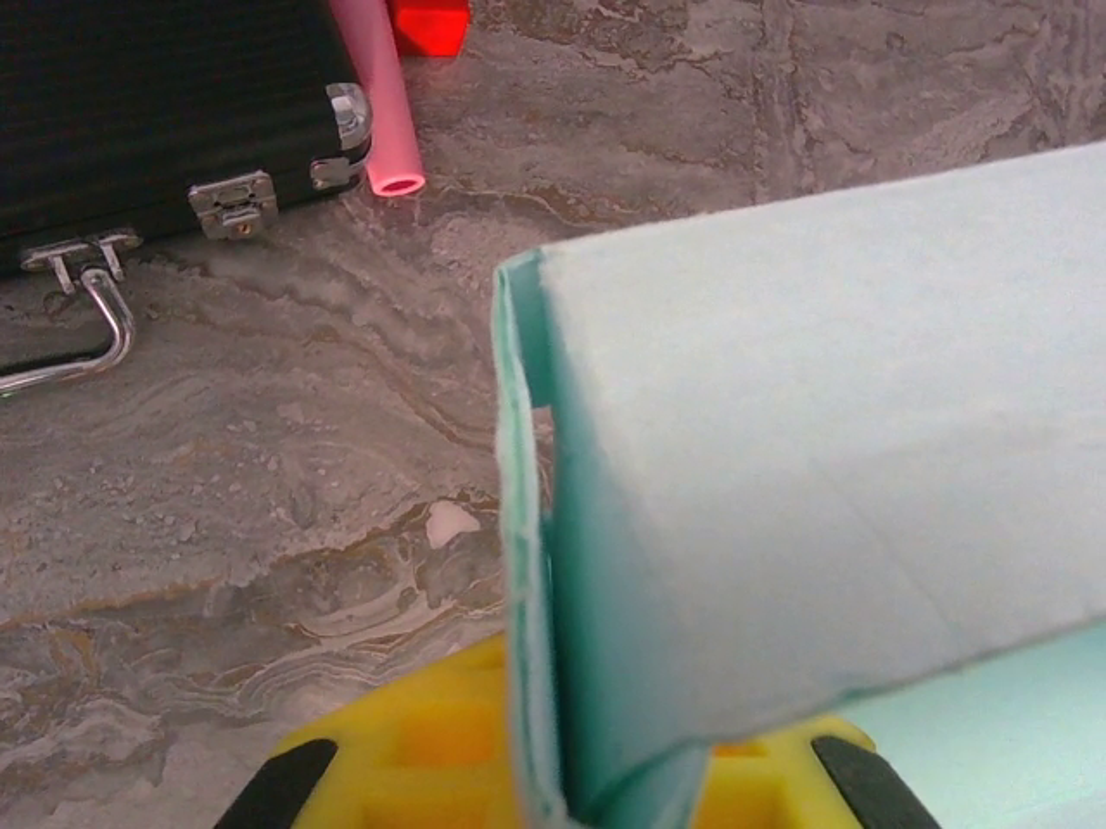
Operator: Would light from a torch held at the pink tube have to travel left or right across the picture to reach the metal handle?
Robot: Left
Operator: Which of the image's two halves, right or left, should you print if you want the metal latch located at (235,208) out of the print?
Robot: Right
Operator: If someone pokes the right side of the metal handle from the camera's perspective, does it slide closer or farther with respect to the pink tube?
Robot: Farther
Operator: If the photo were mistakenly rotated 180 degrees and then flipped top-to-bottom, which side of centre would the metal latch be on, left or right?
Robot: Right
